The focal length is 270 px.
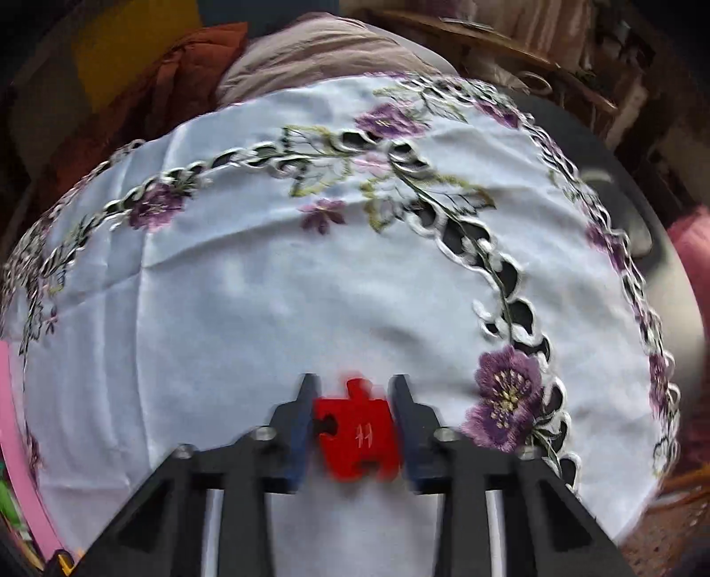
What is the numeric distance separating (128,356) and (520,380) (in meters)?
0.227

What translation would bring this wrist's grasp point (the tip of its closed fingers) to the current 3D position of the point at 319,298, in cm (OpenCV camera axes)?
(-1.8, -4.2, 1.1)

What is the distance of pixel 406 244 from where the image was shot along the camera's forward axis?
151 mm

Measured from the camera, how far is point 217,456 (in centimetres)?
6.6

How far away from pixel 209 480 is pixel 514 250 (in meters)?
0.193

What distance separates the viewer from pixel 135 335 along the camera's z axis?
0.422ft

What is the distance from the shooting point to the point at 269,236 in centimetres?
15.2

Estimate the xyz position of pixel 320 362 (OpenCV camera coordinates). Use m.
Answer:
(-0.016, 0.025, 0.128)

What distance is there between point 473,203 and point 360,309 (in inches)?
4.32

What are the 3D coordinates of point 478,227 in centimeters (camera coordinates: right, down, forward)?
(8.1, -5.3, 15.7)

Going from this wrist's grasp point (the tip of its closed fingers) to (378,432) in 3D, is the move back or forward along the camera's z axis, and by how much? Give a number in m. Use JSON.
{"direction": "back", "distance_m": 0.028}

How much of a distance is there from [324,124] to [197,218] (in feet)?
0.431

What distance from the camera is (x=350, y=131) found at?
0.619 feet

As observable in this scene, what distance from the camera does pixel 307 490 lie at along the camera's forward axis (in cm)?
10.5

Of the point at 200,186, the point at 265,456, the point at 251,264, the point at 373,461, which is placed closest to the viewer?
the point at 265,456

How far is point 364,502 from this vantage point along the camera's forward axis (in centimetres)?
10.3

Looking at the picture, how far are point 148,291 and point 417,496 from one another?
193mm

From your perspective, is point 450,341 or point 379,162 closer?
point 450,341

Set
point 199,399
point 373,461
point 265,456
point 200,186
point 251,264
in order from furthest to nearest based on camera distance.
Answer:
point 200,186 > point 251,264 > point 199,399 > point 373,461 > point 265,456

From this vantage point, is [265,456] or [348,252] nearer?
[265,456]

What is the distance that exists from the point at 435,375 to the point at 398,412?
1.63 inches

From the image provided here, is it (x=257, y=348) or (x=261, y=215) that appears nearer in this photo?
(x=257, y=348)

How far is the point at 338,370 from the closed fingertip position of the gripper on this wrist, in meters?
0.012

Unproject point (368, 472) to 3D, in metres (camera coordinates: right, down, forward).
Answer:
(0.007, 0.074, 0.108)

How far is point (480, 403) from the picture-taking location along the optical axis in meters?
0.119

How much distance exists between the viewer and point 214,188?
0.168 m

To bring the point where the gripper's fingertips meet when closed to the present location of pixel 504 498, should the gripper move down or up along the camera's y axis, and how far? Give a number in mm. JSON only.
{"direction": "down", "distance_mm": 21}
